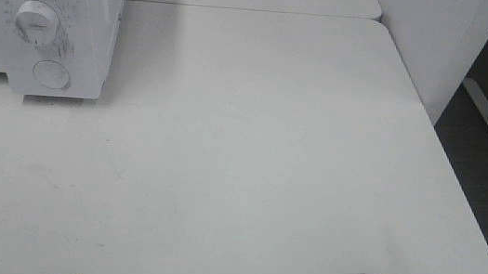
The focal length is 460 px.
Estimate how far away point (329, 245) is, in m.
0.43
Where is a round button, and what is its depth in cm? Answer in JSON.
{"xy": [51, 73], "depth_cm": 48.1}
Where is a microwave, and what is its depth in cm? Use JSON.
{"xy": [46, 34], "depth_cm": 42.9}
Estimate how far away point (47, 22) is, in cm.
42.1
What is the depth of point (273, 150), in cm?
50.3
